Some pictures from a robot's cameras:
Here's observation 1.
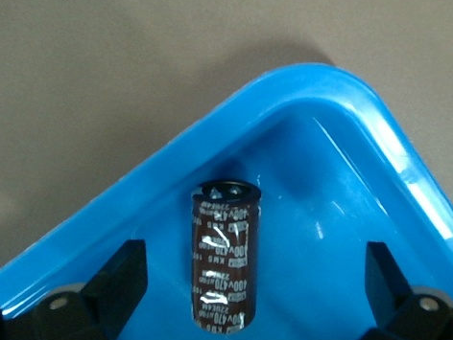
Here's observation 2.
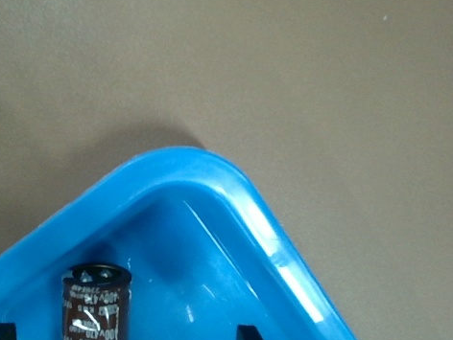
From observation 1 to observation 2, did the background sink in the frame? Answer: yes
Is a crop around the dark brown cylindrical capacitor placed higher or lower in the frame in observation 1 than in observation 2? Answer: higher
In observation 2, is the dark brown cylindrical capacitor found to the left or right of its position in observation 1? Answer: left
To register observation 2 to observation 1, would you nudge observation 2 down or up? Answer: up
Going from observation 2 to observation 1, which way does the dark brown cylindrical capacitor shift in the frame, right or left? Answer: right
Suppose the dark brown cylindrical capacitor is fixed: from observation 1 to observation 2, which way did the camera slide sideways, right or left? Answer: right
